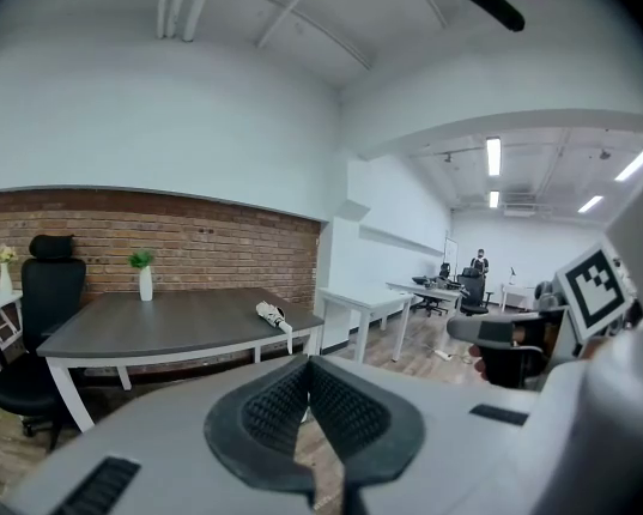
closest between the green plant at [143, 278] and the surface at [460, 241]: green plant at [143, 278]
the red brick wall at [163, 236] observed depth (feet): 3
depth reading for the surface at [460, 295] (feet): 7
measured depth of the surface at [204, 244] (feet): 4
